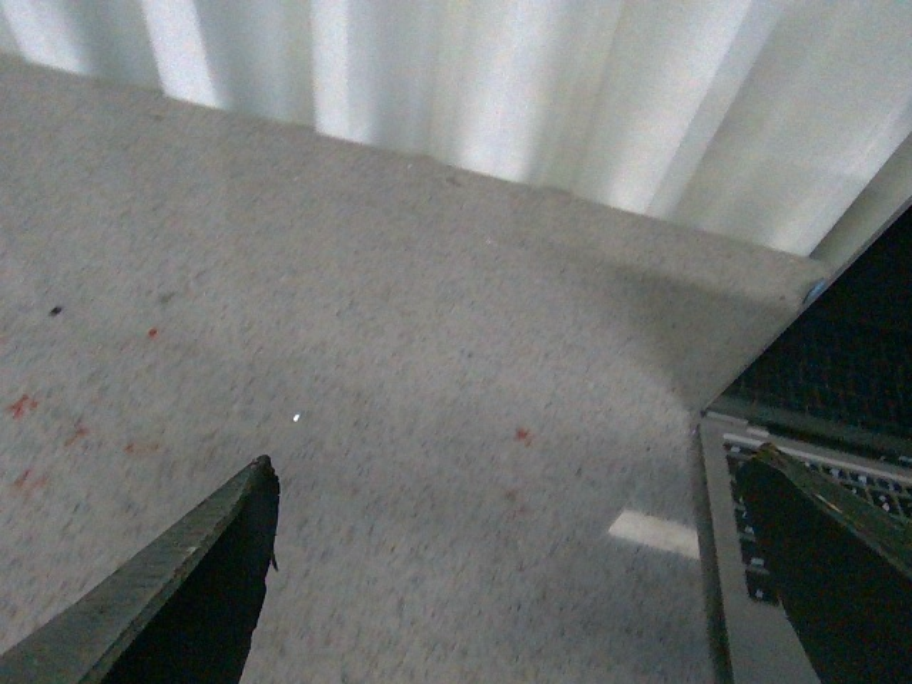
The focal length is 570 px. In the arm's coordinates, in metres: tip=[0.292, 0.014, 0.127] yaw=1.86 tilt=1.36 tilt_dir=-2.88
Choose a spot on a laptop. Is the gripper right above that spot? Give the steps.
Laptop: pixel (841, 429)
Going straight down, the gripper lands: below the image
Gap right in the image ≈ 0.263 m
Gap up in the image ≈ 0.169 m
Image right, in the arm's axes = (cos(yaw), sin(yaw)) = (cos(1.86), sin(1.86)) = (-0.285, 0.958)
Image up, in the arm's axes = (-sin(yaw), cos(yaw)) = (-0.958, -0.285)
Move = gap right × image right + gap up × image up = 0.263 × (-0.285, 0.958) + 0.169 × (-0.958, -0.285) = (-0.237, 0.204) m
New position = tip + move = (0.292, 0.014) + (-0.237, 0.204) = (0.055, 0.218) m
Distance to move = √((-0.237)² + 0.204²) = 0.313 m
Lined up (within 0.02 m)? 0.313 ≥ 0.02, so no
